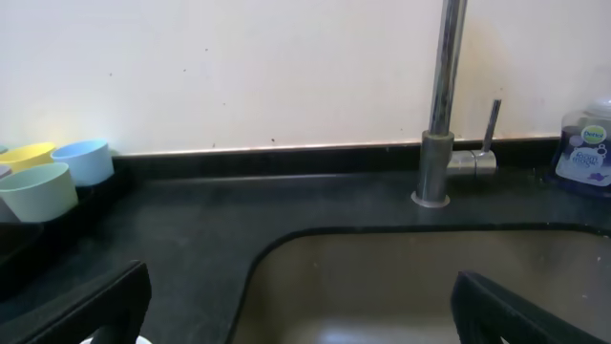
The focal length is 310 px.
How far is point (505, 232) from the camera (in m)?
0.349
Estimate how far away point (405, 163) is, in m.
0.470
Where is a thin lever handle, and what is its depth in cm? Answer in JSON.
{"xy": [497, 100], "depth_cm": 34.5}
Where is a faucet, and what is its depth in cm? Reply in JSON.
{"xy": [444, 162], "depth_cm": 36.4}
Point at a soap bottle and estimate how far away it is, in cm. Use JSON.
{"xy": [582, 159], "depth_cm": 38.6}
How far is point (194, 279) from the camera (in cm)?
31.8
